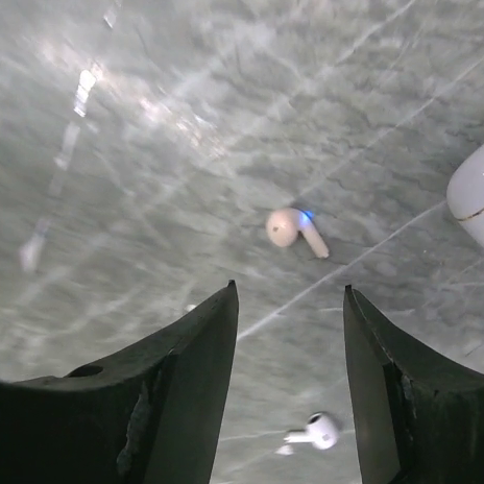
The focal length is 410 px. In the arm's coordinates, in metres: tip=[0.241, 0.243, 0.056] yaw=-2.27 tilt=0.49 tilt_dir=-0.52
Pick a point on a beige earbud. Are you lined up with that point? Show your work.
Beige earbud: at (295, 228)
Spot straight below the gripper: (302, 250)
Error right in the picture: about -0.002 m
Error up in the picture: about 0.012 m
Picture right, in the arm's axes = (cos(yaw), sin(yaw)) = (cos(-2.27), sin(-2.27)) = (-0.644, -0.765)
Picture up, in the arm's axes = (-sin(yaw), cos(yaw)) = (0.765, -0.644)
Move = error right * picture right + error up * picture up = -0.002 * (-0.644, -0.765) + 0.012 * (0.765, -0.644) = (0.010, -0.006) m
New position = tip + move = (0.241, 0.243) + (0.010, -0.006) = (0.251, 0.237) m
Distance to move = sqrt(0.010^2 + (-0.006)^2) = 0.012 m
Lined up (within 0.02 m)? 0.012 < 0.02, so yes
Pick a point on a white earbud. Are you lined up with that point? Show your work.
White earbud: at (311, 432)
Spot straight below the gripper: (302, 250)
Error right in the picture: about 0.004 m
Error up in the picture: about -0.105 m
Picture right, in the arm's axes = (cos(yaw), sin(yaw)) = (cos(-2.27), sin(-2.27)) = (-0.644, -0.765)
Picture up, in the arm's axes = (-sin(yaw), cos(yaw)) = (0.765, -0.644)
Move = error right * picture right + error up * picture up = 0.004 * (-0.644, -0.765) + (-0.105) * (0.765, -0.644) = (-0.083, 0.065) m
New position = tip + move = (0.241, 0.243) + (-0.083, 0.065) = (0.158, 0.308) m
Distance to move = sqrt((-0.083)^2 + 0.065^2) = 0.105 m
Lined up (within 0.02 m)? 0.105 >= 0.02, so no
